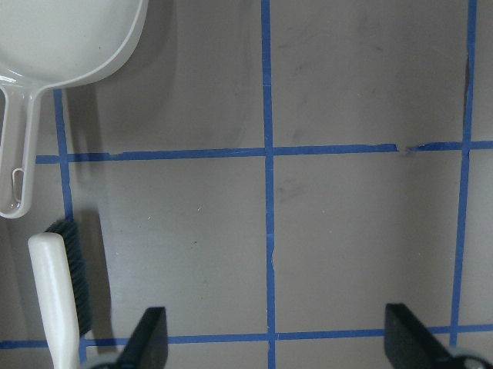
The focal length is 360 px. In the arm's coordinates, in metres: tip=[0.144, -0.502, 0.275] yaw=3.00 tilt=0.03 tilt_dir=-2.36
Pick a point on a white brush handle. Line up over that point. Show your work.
White brush handle: pixel (47, 247)
Spot straight below the gripper: (255, 214)
Offset right in the picture: about -0.227 m
Offset up in the picture: about -0.021 m
Picture right, in the arm's axes = (cos(yaw), sin(yaw)) = (cos(3.00), sin(3.00)) = (-0.990, 0.141)
Picture up, in the arm's axes = (-sin(yaw), cos(yaw)) = (-0.141, -0.990)
Move = offset right * picture right + offset up * picture up = -0.227 * (-0.990, 0.141) + (-0.021) * (-0.141, -0.990) = (0.228, -0.011) m
Goal = tip + move = (0.144, -0.502) + (0.228, -0.011) = (0.372, -0.513) m
Distance to move = sqrt(0.228^2 + (-0.011)^2) = 0.228 m
Lined up before the move (within 0.02 m)? 0.228 >= 0.02, so no
